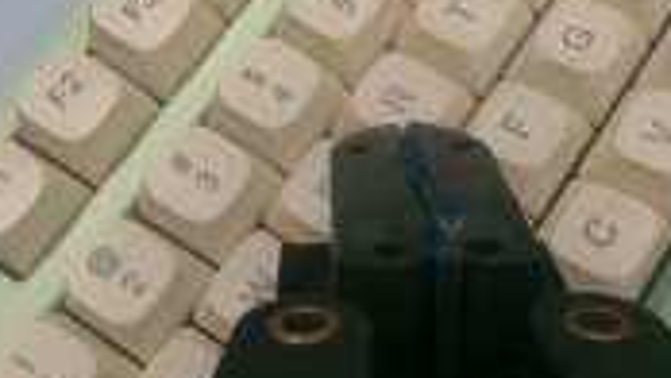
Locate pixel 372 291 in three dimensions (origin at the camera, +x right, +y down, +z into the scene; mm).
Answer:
(4, 11, 85)

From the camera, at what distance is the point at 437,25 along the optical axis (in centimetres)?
13.9

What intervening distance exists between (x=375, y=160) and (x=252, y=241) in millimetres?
30

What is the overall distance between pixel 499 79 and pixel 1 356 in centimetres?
8.9

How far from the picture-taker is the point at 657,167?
122 millimetres

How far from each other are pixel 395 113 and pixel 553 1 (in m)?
0.04

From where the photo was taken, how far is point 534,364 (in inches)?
3.02

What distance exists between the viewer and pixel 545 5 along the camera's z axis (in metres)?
0.14

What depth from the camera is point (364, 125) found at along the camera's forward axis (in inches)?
5.27

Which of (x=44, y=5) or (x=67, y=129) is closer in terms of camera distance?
(x=67, y=129)

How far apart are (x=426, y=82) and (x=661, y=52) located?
0.123 ft

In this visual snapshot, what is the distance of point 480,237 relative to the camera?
0.288 feet

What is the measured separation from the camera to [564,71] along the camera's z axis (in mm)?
132

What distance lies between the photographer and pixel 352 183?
0.10m

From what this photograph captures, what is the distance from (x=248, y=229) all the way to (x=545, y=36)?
56 mm

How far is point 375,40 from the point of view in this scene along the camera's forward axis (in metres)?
0.14

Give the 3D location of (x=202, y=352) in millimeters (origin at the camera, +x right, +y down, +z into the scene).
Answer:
(-19, 24, 121)

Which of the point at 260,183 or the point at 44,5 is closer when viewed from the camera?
the point at 260,183

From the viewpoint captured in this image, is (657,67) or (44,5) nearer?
(657,67)

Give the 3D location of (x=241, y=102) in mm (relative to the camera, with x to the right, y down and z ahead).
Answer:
(-15, -14, 135)

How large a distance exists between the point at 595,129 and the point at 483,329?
0.06 meters
